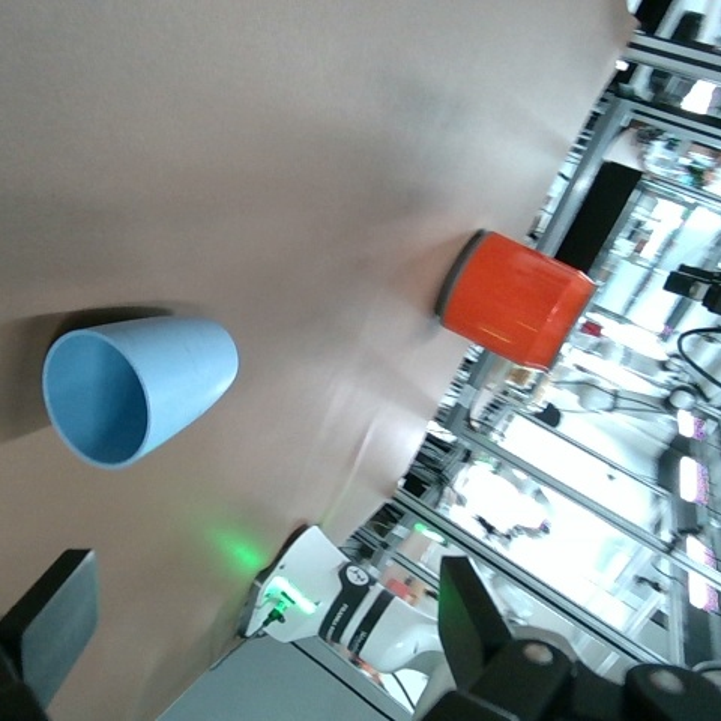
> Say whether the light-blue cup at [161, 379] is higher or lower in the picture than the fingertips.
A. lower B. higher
B
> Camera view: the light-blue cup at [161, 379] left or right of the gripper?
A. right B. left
B
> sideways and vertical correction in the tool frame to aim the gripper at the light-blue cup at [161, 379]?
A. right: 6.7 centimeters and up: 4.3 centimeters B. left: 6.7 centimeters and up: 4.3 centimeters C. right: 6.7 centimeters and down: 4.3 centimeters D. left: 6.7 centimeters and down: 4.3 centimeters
B
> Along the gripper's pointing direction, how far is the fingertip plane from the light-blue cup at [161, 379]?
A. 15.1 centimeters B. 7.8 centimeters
A
